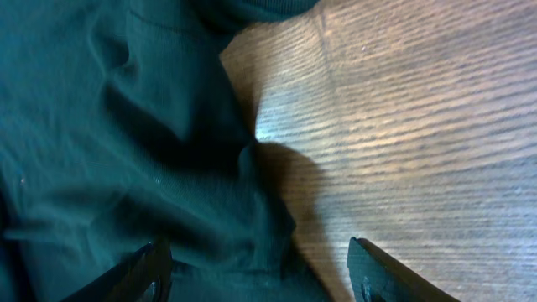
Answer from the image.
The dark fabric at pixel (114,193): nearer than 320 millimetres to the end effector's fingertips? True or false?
True
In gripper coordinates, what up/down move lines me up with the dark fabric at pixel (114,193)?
38 millimetres down
